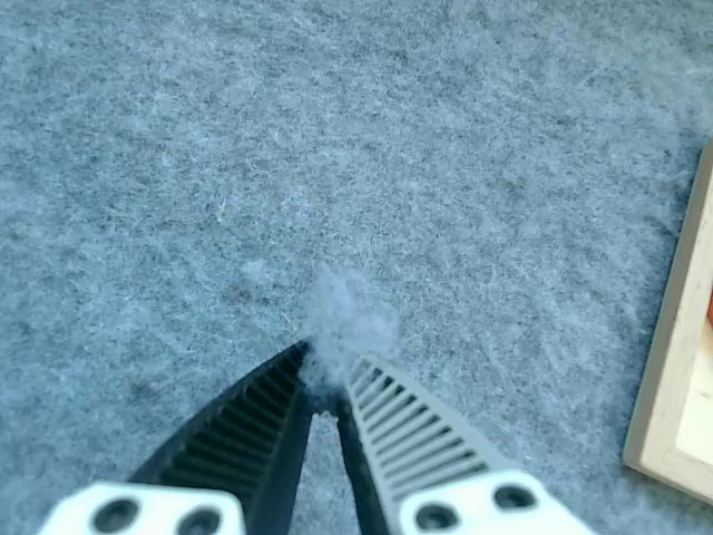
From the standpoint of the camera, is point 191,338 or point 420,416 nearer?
point 420,416

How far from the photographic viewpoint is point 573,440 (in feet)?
0.489

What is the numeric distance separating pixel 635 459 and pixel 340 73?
0.149 meters

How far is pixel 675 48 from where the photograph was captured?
191 mm

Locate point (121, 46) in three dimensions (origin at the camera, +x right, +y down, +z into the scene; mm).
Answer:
(-75, -71, 161)

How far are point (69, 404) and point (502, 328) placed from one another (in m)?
0.124

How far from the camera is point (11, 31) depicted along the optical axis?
157 millimetres

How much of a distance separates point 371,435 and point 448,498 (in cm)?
2.3

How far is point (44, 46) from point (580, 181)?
0.586 feet

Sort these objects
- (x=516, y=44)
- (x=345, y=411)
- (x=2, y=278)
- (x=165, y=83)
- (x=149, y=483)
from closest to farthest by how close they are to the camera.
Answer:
(x=149, y=483), (x=345, y=411), (x=2, y=278), (x=165, y=83), (x=516, y=44)

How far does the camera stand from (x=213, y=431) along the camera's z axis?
9.1 centimetres

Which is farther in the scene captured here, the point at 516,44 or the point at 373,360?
the point at 516,44

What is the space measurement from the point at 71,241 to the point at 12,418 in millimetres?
49

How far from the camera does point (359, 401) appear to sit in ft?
0.340

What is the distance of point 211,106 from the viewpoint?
0.160 m

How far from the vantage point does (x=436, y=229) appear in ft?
0.524

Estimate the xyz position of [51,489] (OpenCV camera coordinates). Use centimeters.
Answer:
(-7.8, 5.6, 12.8)

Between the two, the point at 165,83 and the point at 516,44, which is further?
the point at 516,44

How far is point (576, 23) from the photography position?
7.38 inches

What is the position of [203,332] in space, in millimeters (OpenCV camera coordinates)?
(-43, 18, 142)

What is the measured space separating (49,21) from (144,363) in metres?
0.114

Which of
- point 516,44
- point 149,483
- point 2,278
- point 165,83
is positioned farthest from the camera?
point 516,44

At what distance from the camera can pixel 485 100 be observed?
0.174 metres
